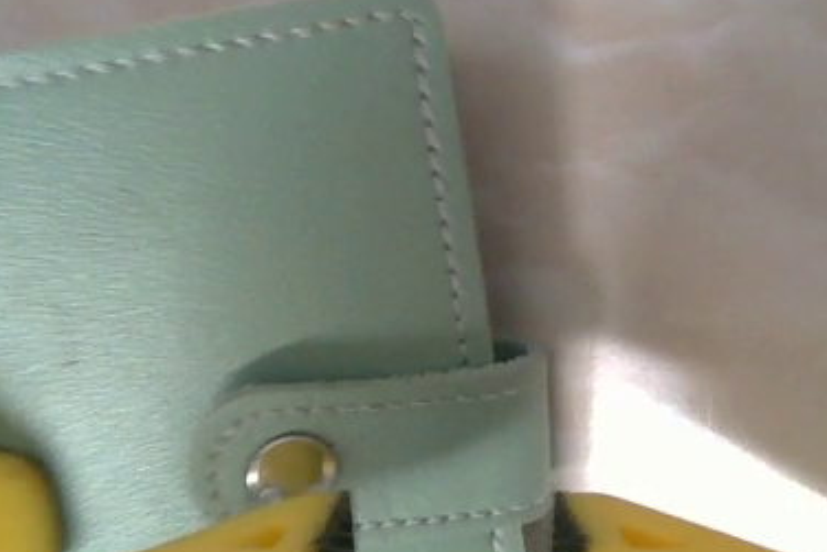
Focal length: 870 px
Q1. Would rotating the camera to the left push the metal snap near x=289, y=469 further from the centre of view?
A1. no

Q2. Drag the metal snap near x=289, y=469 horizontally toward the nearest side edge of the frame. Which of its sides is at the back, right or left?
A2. right

